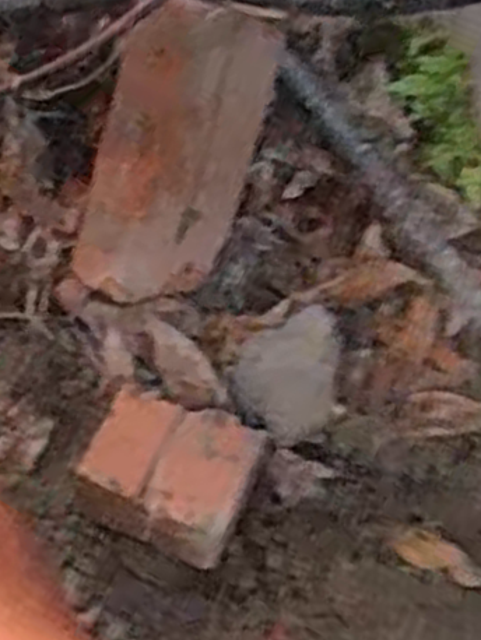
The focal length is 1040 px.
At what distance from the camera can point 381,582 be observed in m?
0.710

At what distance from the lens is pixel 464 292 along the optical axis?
2.443 ft

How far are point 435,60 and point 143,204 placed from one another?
23.4cm

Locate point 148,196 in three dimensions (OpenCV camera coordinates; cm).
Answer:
(-6.0, -8.2, 68.4)

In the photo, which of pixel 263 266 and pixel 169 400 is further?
pixel 263 266

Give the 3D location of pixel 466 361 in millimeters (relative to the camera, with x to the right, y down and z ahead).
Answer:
(150, 25, 739)

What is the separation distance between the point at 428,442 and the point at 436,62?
26.0 cm

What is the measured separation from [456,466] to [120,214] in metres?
0.272

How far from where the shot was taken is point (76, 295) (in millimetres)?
716

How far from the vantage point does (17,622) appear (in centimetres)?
39.6

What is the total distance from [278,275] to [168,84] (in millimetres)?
178

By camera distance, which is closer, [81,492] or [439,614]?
[81,492]

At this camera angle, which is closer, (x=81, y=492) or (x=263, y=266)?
(x=81, y=492)

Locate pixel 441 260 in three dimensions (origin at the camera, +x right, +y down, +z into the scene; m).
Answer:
(0.135, -0.042, 0.732)

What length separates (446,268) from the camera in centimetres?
73.2

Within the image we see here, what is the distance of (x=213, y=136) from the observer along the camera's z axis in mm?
688

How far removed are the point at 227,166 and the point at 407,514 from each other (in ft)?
0.843

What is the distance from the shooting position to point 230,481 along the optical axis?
638 mm

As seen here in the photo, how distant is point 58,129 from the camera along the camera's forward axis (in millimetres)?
773

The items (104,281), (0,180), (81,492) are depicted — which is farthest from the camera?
(0,180)

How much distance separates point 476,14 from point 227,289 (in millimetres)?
253

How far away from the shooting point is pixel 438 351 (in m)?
0.743

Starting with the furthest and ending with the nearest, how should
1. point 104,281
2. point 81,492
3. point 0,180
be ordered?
point 0,180, point 104,281, point 81,492
